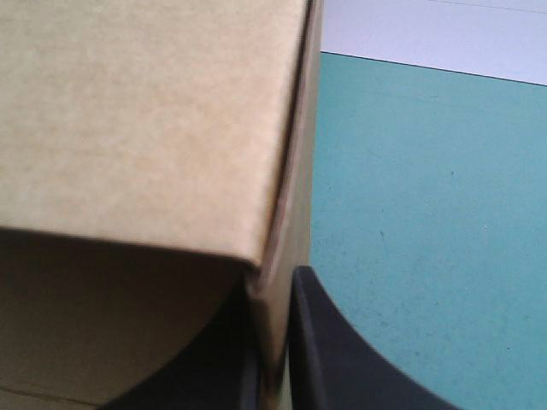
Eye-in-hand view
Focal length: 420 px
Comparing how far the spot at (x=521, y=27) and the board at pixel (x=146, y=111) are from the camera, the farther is the spot at (x=521, y=27).
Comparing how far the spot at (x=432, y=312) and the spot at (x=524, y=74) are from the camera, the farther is the spot at (x=524, y=74).
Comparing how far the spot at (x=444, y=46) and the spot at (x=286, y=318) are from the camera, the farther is the spot at (x=444, y=46).
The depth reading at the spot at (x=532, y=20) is 0.508 meters.
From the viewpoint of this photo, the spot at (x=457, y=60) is 0.463 meters away.
